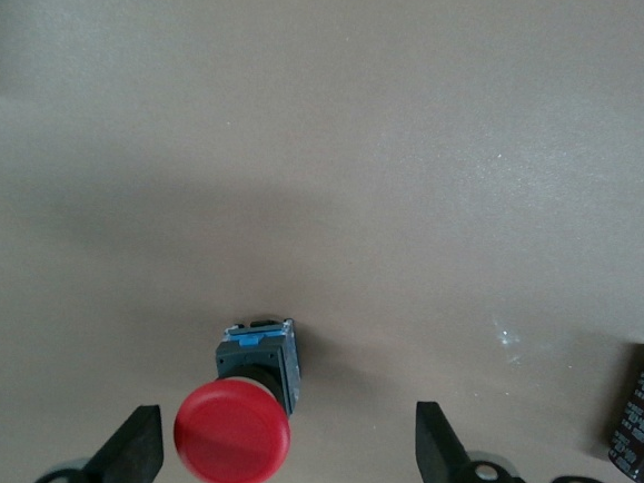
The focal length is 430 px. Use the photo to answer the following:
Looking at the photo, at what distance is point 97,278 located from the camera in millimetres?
208

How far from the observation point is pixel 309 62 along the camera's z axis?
19.4 cm

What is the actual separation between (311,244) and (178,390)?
0.10 meters

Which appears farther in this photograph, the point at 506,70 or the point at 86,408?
the point at 86,408

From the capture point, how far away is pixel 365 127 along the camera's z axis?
0.20 metres

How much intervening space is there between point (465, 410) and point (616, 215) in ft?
0.39

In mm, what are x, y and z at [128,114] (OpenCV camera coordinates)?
(-89, -58, 197)

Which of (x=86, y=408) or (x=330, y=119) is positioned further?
(x=86, y=408)

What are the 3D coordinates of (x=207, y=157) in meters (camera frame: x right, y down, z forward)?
(-0.053, -0.039, 0.200)

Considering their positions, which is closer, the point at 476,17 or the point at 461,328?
the point at 476,17

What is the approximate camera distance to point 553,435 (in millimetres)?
219

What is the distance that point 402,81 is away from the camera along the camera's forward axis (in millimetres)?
195

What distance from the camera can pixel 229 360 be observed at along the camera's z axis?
176 millimetres

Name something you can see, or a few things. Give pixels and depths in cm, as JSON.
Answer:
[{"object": "red button", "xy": [231, 433], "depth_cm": 13.8}]

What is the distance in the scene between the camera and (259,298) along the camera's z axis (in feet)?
0.69

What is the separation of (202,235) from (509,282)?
14.9 cm

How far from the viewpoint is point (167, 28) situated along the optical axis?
0.629 ft

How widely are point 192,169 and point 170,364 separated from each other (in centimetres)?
9.8
